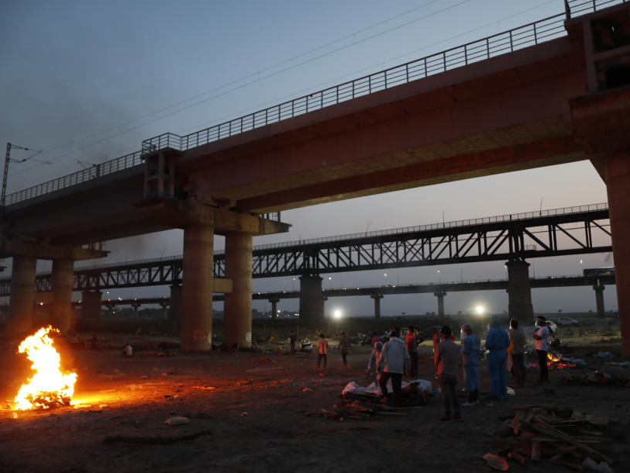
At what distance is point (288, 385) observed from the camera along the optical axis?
14947mm

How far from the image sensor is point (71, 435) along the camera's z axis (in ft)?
28.3

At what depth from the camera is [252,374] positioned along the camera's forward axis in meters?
19.2

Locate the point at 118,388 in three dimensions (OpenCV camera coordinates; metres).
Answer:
(-6.50, 5.04, 15.40)

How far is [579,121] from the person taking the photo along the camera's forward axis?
1631cm

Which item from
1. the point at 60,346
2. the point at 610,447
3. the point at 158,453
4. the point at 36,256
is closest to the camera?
the point at 610,447

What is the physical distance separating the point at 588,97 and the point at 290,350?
933 inches

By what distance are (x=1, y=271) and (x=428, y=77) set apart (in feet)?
246

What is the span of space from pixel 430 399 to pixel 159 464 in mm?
6448

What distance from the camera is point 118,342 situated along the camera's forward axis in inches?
1719

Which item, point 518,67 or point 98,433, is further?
point 518,67

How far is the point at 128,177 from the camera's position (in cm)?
3203

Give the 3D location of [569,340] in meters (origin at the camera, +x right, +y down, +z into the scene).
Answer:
(18.77, 7.68, 32.89)

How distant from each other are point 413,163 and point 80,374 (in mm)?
17829

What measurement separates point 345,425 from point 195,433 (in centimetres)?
270

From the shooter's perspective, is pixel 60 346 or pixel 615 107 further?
pixel 60 346

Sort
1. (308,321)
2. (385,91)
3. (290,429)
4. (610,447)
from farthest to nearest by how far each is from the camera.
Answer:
(308,321) → (385,91) → (290,429) → (610,447)

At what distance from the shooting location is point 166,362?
24495 mm

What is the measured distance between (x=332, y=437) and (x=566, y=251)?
170ft

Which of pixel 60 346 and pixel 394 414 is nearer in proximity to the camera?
pixel 394 414

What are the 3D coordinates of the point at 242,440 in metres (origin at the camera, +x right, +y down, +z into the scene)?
(-1.23, 3.48, 7.86)

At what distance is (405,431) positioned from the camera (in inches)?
308

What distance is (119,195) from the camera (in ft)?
112
